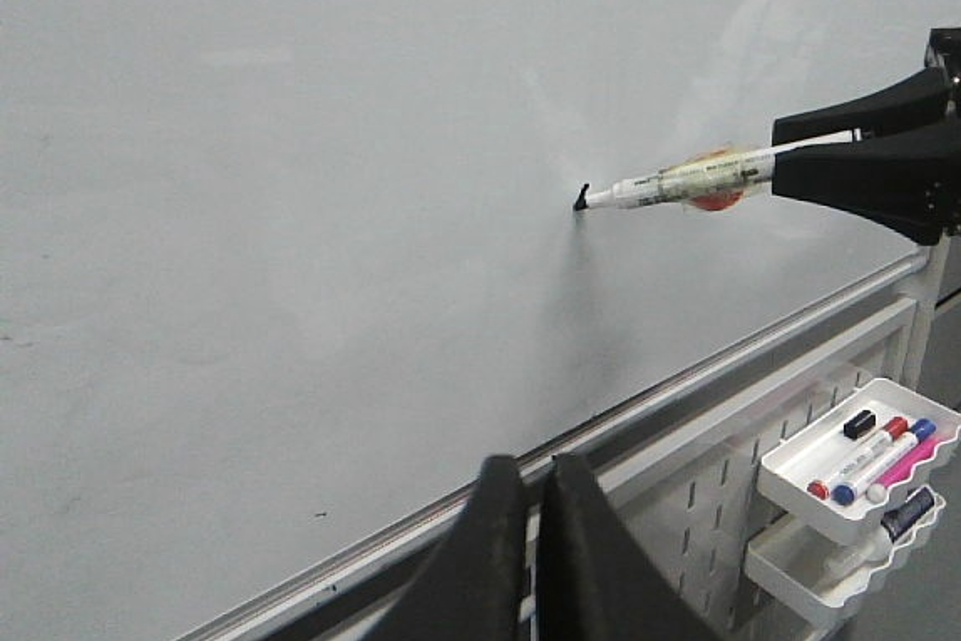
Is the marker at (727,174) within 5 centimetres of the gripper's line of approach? no
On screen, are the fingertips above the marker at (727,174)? no
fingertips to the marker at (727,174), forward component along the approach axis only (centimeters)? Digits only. 26.4
